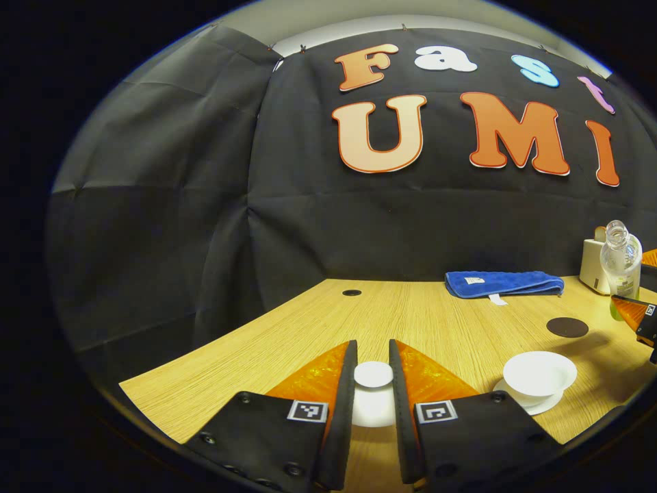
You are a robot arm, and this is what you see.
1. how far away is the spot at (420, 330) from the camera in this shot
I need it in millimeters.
334
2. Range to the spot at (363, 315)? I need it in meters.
0.422
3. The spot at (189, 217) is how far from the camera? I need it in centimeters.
47.7
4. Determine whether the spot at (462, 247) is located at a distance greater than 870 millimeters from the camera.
No.
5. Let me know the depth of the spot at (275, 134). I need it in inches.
26.0
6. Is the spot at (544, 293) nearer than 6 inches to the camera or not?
No.
